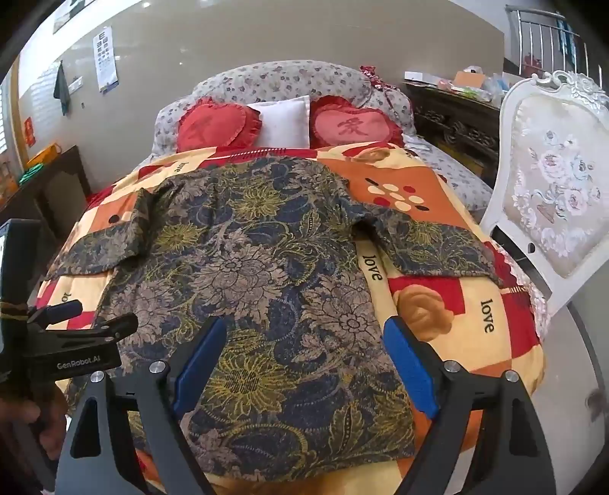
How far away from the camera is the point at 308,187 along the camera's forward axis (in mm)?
440

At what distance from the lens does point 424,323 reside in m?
0.301

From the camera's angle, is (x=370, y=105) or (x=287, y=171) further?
(x=370, y=105)

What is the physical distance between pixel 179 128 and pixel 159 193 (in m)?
0.665

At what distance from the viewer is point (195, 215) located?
16.24 inches

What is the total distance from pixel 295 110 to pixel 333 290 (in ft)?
2.824

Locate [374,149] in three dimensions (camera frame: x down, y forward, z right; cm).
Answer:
(-31.1, 61.9, 20.3)

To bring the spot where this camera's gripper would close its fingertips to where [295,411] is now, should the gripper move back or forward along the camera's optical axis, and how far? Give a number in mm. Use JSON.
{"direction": "forward", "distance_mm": 53}

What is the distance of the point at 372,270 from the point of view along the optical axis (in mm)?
347

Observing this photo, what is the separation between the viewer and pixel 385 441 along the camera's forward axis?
0.544 feet

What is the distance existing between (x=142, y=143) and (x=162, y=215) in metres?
1.223

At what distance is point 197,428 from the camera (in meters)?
0.164

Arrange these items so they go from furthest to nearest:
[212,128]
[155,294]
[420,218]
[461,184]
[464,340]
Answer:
[212,128] → [461,184] → [420,218] → [155,294] → [464,340]

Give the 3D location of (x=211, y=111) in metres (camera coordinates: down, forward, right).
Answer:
(-0.594, 0.779, -0.389)

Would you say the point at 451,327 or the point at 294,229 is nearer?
the point at 451,327

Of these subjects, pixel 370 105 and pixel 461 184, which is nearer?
pixel 461 184

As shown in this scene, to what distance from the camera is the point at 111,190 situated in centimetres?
52.1

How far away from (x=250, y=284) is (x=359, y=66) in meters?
1.404

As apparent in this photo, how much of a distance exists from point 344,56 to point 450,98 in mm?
641

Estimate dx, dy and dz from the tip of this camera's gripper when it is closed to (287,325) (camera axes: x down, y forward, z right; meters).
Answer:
(0.045, 0.135, -0.023)

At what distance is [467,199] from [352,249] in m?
0.531

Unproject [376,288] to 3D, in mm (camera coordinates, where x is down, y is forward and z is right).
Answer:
(47, 322, 100)

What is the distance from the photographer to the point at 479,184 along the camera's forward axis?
65.2 cm

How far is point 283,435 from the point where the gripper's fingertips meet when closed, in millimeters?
129

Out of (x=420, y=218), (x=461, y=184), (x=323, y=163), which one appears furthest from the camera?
(x=461, y=184)

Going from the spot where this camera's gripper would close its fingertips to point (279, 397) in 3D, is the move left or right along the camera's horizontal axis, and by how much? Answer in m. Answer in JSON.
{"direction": "left", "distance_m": 0.026}

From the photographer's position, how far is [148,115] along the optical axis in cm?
101.4
